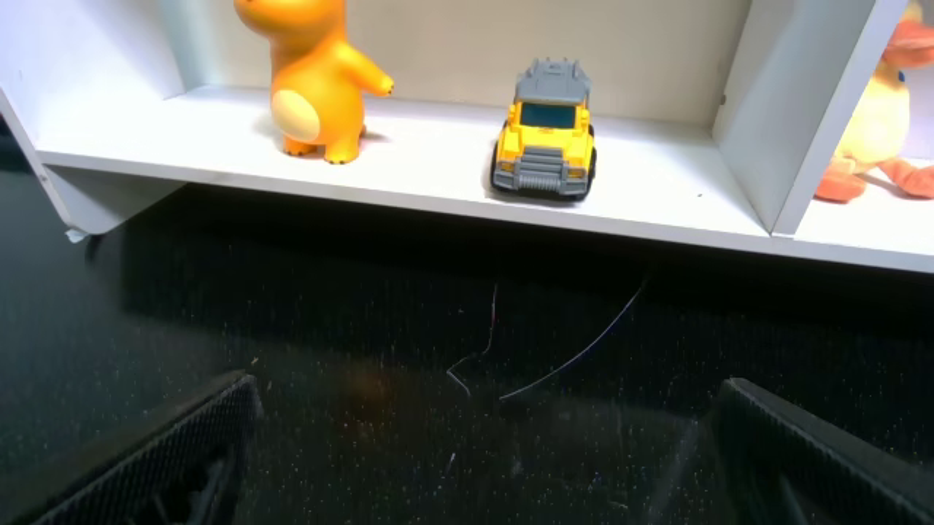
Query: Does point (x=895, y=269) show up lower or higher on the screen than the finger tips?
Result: Higher.
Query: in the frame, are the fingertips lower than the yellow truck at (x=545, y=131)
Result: Yes.
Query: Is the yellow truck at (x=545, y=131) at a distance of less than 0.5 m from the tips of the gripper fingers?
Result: Yes.
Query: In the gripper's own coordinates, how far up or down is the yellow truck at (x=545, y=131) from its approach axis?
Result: 0.021 m up.
